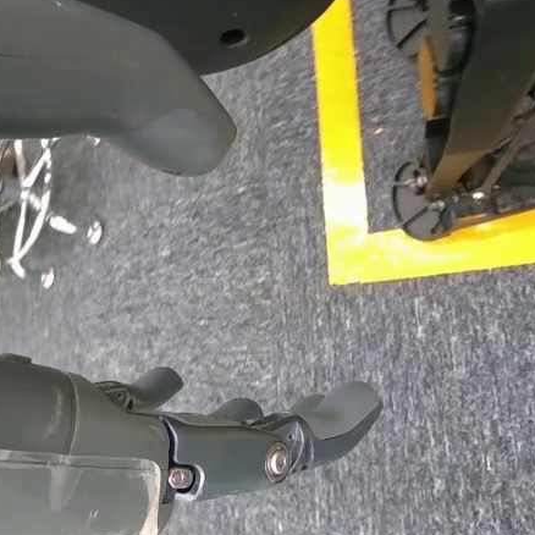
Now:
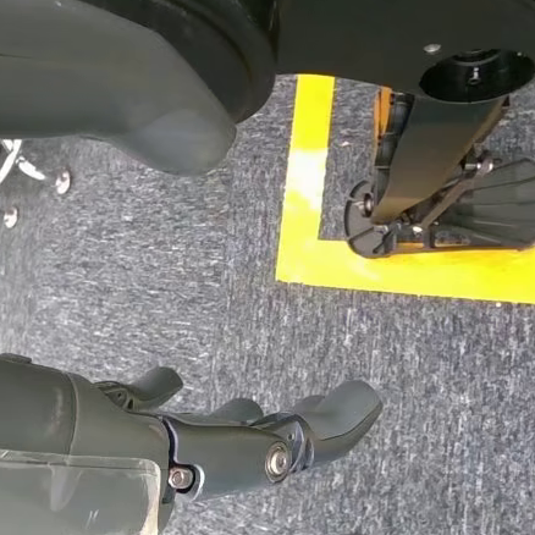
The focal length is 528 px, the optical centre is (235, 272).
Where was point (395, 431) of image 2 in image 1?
[493, 421]
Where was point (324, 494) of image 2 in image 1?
[426, 504]
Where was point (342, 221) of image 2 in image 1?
[391, 209]
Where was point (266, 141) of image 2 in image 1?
[295, 146]
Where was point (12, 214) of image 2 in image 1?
[49, 273]
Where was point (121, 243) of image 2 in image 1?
[162, 280]
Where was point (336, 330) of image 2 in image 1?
[406, 324]
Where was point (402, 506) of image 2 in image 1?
[519, 503]
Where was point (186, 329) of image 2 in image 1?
[243, 354]
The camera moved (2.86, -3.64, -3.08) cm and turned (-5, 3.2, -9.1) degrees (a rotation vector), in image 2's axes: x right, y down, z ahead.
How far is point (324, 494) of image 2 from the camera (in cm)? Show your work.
Same point in image 1: (426, 504)
Lens distortion: small
With the camera's turn undone = (426, 504) rotated by (5, -3.2, 9.1) degrees = (354, 471)
Parallax in x = 354 − 324 = 30 px
Pixels from centre = 354 − 235 = 119 px
Depth = (focal length × move right − pixels from centre × move ahead) / parallax = (528 × 2.86 − 119 × (-3.08)) / 30 = (1510.08 − (-366.52)) / 30 = 1876.6 / 30 = 62.6 cm
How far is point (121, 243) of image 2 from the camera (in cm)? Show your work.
Same point in image 1: (162, 280)
Lens distortion: small
With the camera's turn undone = (162, 280) rotated by (5, -3.2, 9.1) degrees = (135, 220)
Parallax in y = 220 − 243 = -23 px
Pixels from centre = 220 − 272 = -52 px
Depth = (focal length × move down − pixels from centre × move ahead) / parallax = (528 × (-3.64) − (-52) × (-3.08)) / (-23) = (-1921.92 − 160.16) / (-23) = -2082.08 / (-23) = 90.5 cm
